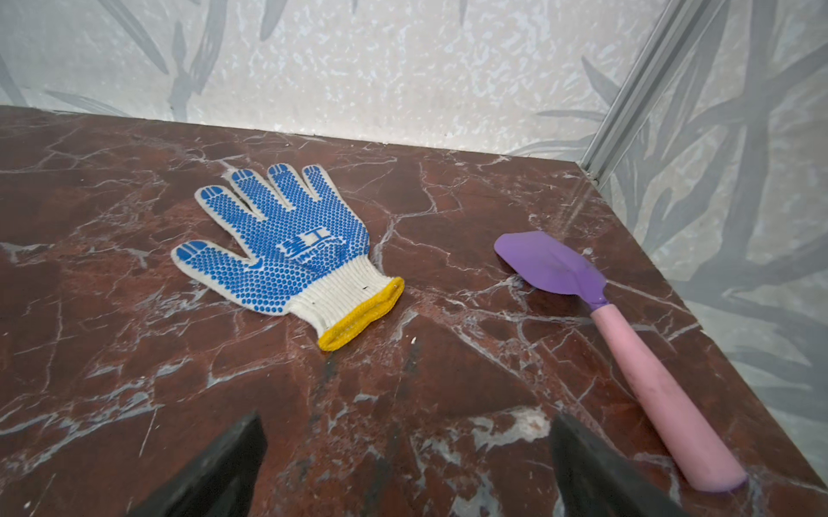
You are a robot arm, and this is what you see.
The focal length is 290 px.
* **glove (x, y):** (287, 250)
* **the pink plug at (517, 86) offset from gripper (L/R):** Can't see any pink plug.
